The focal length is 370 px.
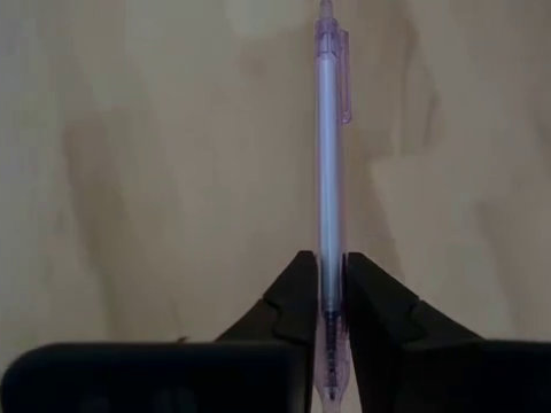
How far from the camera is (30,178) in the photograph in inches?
7.31

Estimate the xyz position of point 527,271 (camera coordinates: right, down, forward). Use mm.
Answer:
(128, 33, 179)

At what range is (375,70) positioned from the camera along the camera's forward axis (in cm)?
19.2

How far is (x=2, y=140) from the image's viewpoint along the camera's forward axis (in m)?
0.188

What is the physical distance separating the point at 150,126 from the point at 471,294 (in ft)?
0.590

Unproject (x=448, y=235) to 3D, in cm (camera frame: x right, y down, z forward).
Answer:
(8.7, 1.5, 18.2)

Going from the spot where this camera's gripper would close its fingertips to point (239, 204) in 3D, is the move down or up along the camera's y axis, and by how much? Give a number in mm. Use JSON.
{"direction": "up", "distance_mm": 21}

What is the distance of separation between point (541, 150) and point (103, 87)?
228mm

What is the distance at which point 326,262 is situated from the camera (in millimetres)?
96

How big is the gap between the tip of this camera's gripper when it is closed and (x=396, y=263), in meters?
0.084

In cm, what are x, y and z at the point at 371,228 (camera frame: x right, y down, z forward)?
(4.8, 1.1, 18.2)

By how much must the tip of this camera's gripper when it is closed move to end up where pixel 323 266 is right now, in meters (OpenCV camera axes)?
(-0.004, -0.005, -0.013)

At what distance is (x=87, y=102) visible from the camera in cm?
19.0

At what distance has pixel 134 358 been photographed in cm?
3.5

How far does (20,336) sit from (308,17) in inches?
8.32

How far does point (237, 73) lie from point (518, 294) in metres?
0.181

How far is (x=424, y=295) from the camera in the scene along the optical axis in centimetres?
17.8

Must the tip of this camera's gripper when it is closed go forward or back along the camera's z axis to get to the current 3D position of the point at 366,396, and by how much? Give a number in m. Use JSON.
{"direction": "back", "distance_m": 0.034}

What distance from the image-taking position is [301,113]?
189 millimetres

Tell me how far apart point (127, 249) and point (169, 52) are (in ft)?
0.333

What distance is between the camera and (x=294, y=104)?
0.190 m

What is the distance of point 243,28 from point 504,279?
185 millimetres
